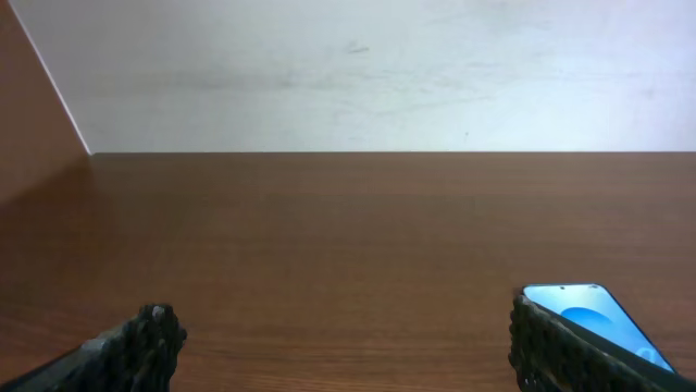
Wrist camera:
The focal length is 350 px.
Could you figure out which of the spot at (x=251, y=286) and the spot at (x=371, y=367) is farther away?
The spot at (x=251, y=286)
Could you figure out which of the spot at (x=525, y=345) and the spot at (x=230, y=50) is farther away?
The spot at (x=230, y=50)
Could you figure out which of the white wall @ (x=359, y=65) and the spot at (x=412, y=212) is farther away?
The white wall @ (x=359, y=65)
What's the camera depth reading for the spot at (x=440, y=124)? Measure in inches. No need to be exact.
Roughly 23 in
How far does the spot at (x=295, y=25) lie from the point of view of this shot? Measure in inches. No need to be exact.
Roughly 21 in
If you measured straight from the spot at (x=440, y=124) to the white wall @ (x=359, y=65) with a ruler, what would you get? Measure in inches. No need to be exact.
Roughly 7 in
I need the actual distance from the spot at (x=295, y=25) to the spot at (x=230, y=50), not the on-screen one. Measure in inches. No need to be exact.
Roughly 4 in
